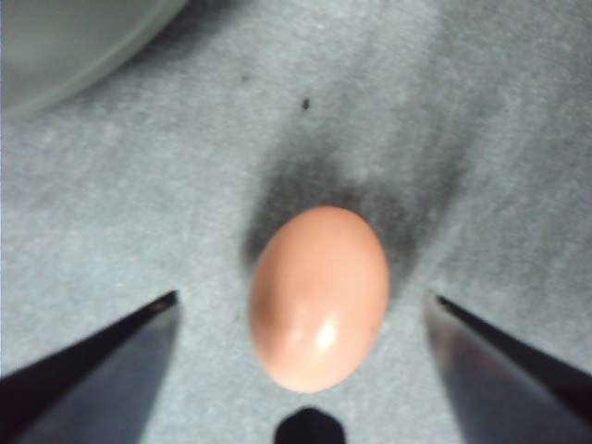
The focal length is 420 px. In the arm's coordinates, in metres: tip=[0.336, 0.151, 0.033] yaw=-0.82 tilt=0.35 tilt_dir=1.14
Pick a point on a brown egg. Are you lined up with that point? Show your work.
Brown egg: at (319, 290)
Where the gripper would land: (302, 301)
Offset right in the picture: about 0.006 m
Offset up in the picture: about 0.005 m
Picture right, in the arm's axes = (cos(yaw), sin(yaw)) = (cos(-0.82), sin(-0.82)) = (0.682, -0.731)
Picture up, in the arm's axes = (-sin(yaw), cos(yaw)) = (0.731, 0.682)
Move = offset right * picture right + offset up * picture up = 0.006 * (0.682, -0.731) + 0.005 * (0.731, 0.682) = (0.008, -0.001) m
New position = tip + move = (0.336, 0.151) + (0.008, -0.001) = (0.344, 0.150) m
Length of the move = sqrt(0.008^2 + (-0.001)^2) = 0.008 m
Lined up (within 0.02 m)? 0.008 < 0.02, so yes
